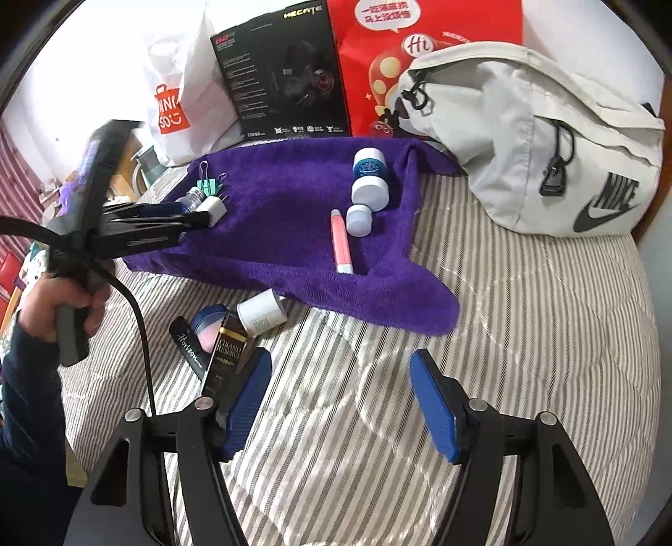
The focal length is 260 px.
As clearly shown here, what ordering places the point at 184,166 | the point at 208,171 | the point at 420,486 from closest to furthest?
the point at 420,486
the point at 208,171
the point at 184,166

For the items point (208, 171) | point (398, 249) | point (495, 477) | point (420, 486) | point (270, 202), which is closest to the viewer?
point (495, 477)

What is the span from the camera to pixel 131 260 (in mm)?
249

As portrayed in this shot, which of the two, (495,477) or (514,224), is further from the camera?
(514,224)

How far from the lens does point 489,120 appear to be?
16.1 cm

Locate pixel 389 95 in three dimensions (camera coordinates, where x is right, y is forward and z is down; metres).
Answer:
(0.060, 0.256, -0.240)

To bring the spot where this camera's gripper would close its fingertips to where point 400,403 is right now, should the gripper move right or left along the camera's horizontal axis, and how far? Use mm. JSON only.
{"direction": "right", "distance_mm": 39}

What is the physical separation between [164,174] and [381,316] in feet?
1.903

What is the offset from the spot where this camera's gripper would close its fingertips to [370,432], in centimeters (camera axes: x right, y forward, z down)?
(1.8, 2.3, 6.1)

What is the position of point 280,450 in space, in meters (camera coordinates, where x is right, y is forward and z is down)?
(-0.042, 0.151, 0.115)

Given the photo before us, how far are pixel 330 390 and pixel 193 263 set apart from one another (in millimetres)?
168

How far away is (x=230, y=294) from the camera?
0.759 ft

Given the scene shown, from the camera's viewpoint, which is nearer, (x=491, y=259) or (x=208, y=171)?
(x=491, y=259)

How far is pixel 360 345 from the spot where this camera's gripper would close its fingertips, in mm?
59

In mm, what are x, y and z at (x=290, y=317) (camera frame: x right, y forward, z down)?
(-41, 208, 26)

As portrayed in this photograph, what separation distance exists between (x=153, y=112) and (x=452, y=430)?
625 millimetres

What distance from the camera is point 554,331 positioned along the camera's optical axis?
16.0 centimetres

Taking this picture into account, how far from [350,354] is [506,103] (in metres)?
0.233

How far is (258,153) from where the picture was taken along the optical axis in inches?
12.80

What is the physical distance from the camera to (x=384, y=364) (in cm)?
17.6

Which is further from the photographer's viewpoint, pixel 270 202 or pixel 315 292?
pixel 270 202

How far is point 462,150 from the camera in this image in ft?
0.645

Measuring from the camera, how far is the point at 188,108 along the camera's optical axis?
0.306m

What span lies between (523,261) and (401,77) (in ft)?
0.758

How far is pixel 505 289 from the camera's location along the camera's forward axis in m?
0.190

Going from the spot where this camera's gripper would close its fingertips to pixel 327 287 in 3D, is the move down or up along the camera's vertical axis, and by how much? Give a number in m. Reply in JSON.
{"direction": "up", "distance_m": 0.035}
